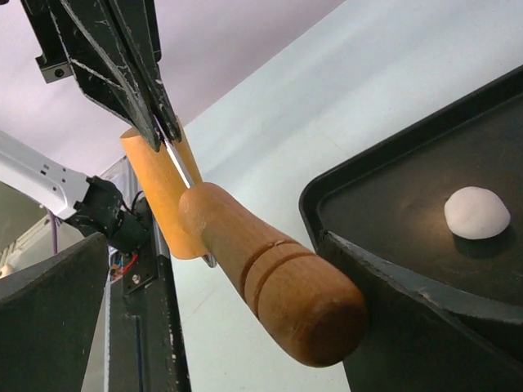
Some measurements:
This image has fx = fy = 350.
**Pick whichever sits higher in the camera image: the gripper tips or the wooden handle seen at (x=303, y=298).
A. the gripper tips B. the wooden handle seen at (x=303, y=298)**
A.

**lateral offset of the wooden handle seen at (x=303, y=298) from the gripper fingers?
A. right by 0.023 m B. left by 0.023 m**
A.

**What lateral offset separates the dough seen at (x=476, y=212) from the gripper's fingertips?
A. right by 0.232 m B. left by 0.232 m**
A.

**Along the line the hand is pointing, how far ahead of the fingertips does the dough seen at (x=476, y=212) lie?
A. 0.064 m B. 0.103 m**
B.

